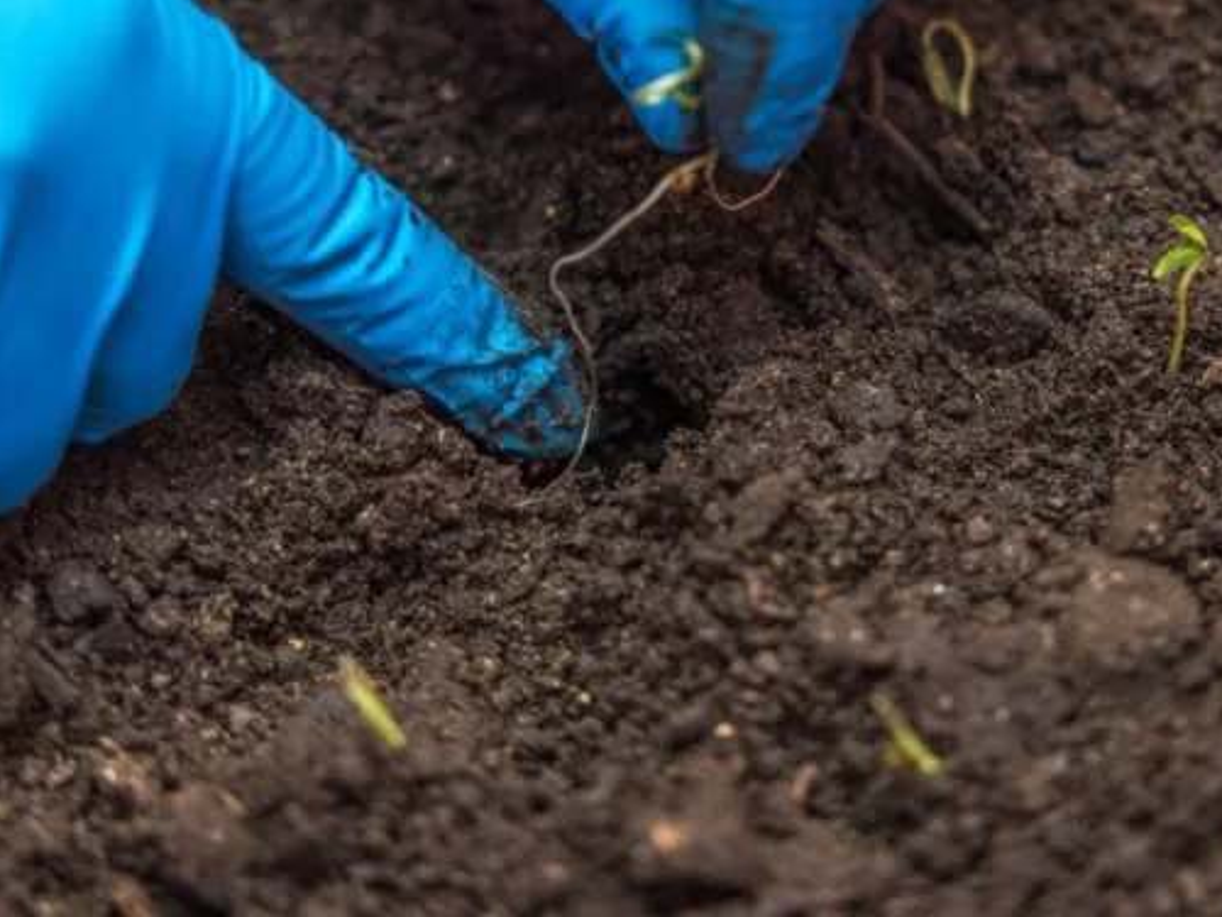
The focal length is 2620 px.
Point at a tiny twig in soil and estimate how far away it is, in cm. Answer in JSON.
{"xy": [915, 155], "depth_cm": 37.3}
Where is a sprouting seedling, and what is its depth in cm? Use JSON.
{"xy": [643, 206], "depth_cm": 33.9}
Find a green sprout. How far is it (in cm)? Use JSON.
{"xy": [1186, 272], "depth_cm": 34.6}
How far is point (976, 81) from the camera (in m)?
0.39
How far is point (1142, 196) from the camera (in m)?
0.37
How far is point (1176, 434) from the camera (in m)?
0.34
